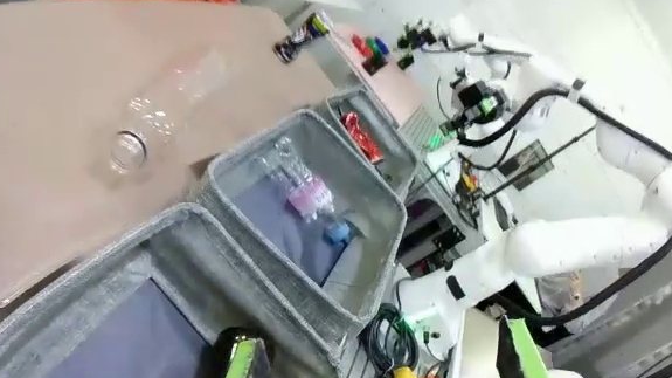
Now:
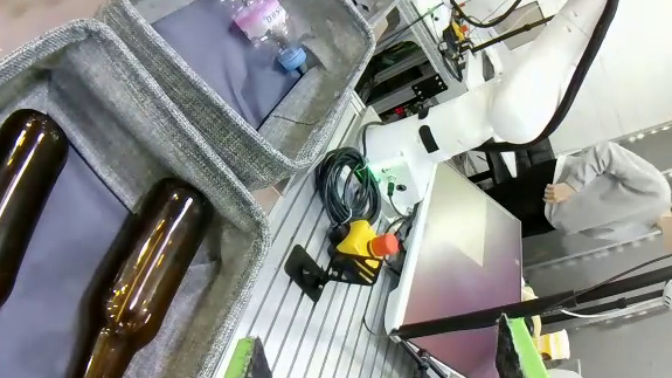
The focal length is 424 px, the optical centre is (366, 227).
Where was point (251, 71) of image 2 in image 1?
[306, 244]
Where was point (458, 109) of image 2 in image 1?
[480, 258]
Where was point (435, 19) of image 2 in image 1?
[447, 174]
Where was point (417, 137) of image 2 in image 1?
[446, 288]
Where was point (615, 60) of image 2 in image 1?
[619, 179]
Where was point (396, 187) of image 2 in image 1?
[431, 335]
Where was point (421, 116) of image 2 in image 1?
[447, 268]
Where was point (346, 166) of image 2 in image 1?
[385, 320]
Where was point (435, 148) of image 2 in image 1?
[462, 295]
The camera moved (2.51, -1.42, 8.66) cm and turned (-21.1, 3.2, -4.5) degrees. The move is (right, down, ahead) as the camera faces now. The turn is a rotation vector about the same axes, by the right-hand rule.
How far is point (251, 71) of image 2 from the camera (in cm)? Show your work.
Match in image 1: (306, 244)
Lens distortion: too large to triangulate
Depth by eye ≈ 45.8 cm
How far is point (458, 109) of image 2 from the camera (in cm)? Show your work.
Match in image 1: (480, 258)
Lens distortion: small
Corrected for the turn = (480, 258) rotated by (21.1, -3.2, 4.5) degrees = (462, 107)
Shift in x = 462 − 458 = 4 px, too small to triangulate
Depth by eye ≈ 77.9 cm
